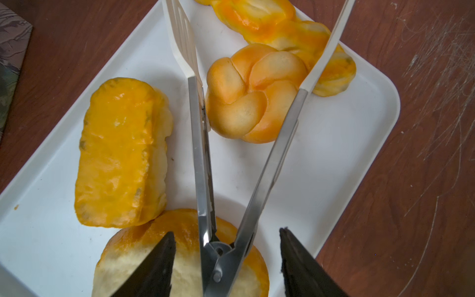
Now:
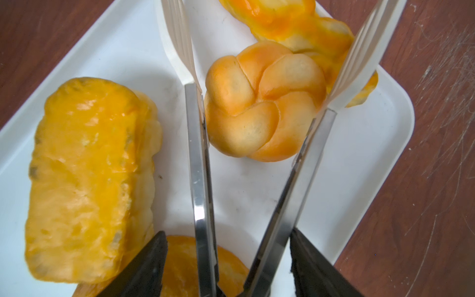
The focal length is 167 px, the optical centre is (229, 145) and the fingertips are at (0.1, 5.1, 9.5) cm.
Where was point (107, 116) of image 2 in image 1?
[132, 104]
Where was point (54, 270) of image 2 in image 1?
[93, 216]
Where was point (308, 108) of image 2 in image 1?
[290, 93]
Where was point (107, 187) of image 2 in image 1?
[132, 155]
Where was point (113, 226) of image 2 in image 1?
[136, 184]
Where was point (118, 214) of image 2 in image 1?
[139, 174]
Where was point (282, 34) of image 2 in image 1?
[269, 37]
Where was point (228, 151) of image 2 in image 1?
[225, 133]
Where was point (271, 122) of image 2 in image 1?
[259, 106]
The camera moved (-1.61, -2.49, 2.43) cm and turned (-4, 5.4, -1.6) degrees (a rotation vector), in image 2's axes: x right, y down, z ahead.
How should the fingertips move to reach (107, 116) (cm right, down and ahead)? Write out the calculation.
Same point in image 1: (132, 104)
Lens distortion: small, but non-square pixels can throw off triangulation
Depth by eye ≈ 9.3 cm
Right of the camera = (x − centre x) × depth / focal length = (107 − 229) × 9.3 / 167 = -6.8 cm
Down from the camera = (y − centre y) × depth / focal length = (116 − 145) × 9.3 / 167 = -1.6 cm
From the fingertips = (right, down, depth) − fingertips = (-6.8, -1.6, 9.3) − (0.1, 5.1, 9.5) = (-6.9, -6.7, -0.2) cm
Between the fingers? no
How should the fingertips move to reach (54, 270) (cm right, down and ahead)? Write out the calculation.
Same point in image 1: (93, 216)
Lens distortion: small
With the camera's turn undone = (93, 216) rotated by (4, -5.4, 1.6) degrees = (67, 204)
Disparity in y = 204 − 270 = -66 px
Pixels from centre = 204 − 145 = 59 px
Depth = (focal length × move down − pixels from centre × move ahead) / disparity = (167 × (-2.49) − 59 × 2.43) / (-66) = (-415.83 − 143.37) / (-66) = -559.2 / (-66) = 8.5 cm
Right of the camera ≈ -8.9 cm
Down from the camera ≈ 5.9 cm
From the fingertips = (right, down, depth) − fingertips = (-8.9, 5.9, 8.5) − (0.1, 5.1, 9.5) = (-9.0, 0.8, -1.0) cm
Between the fingers? no
